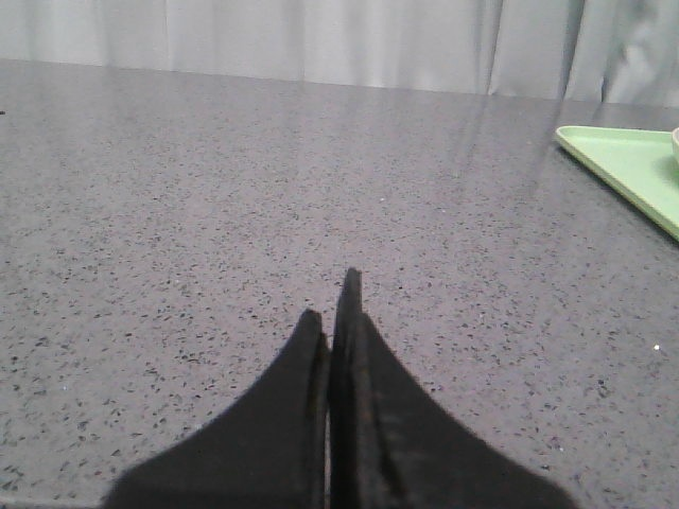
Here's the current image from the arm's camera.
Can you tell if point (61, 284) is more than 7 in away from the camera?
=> Yep
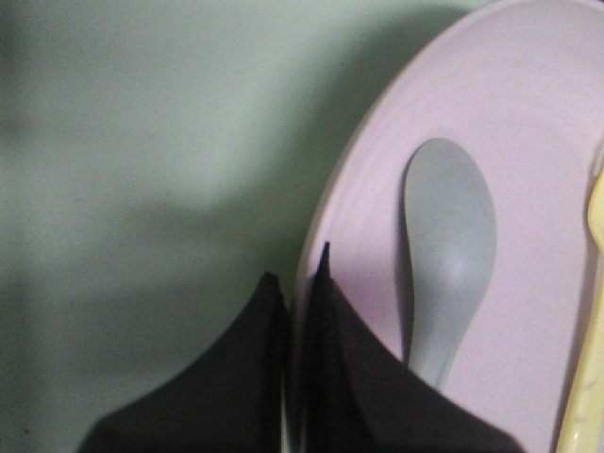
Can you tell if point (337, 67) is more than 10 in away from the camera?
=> Nope
